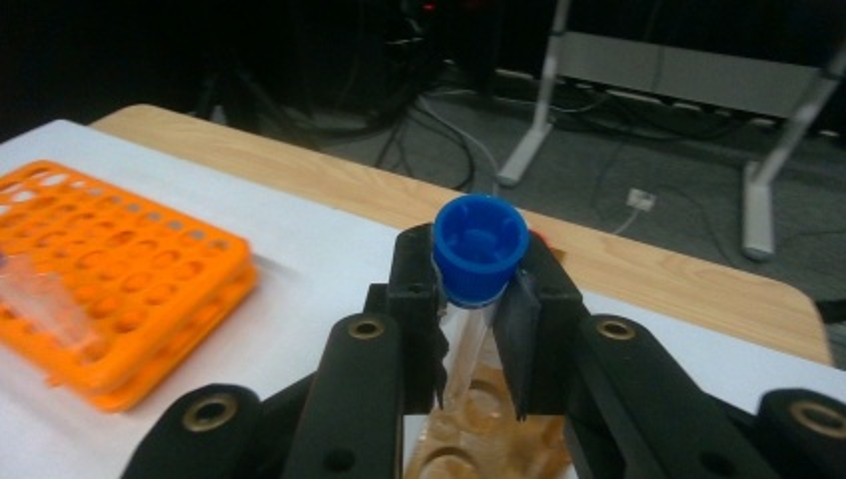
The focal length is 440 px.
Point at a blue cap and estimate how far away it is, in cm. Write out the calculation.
Location: (479, 224)
Edges: (480, 196), (480, 306)
Span in pixels = 306 - 196 = 110 px
Physical span ≈ 2.3 cm
Depth = focal length · physical span / span in pixels = 440 · 2.3 / 110 = 9.2 cm
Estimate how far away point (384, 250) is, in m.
0.362
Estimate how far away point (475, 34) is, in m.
1.642
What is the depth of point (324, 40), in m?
1.439
